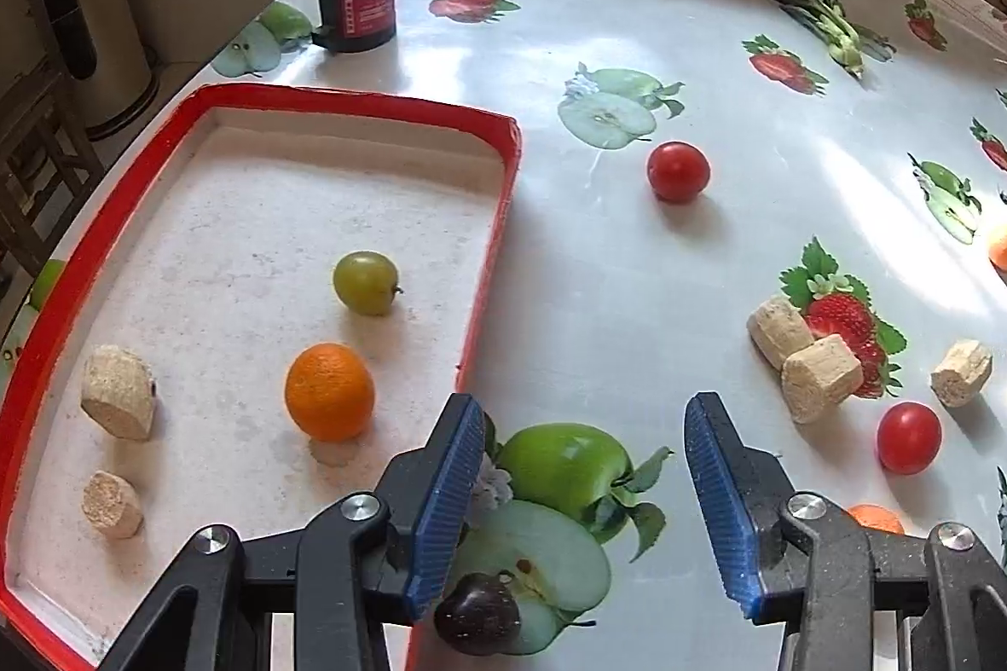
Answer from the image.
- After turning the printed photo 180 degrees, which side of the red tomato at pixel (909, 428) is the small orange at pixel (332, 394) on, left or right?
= right
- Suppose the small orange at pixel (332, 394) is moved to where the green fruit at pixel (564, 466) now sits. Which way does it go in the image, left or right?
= right
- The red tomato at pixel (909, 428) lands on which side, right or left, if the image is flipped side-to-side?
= left
